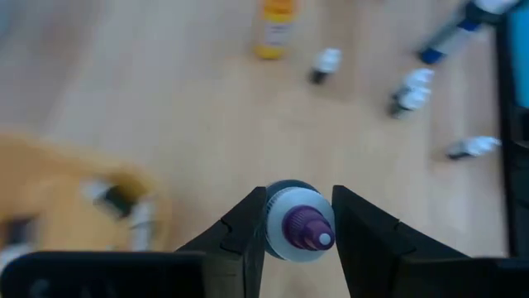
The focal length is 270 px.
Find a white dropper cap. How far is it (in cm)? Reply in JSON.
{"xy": [329, 57], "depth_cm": 27.3}
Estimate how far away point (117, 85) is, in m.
0.264
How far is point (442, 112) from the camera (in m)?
0.326
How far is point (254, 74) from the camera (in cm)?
29.5
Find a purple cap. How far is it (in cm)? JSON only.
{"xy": [307, 231], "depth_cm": 8.3}
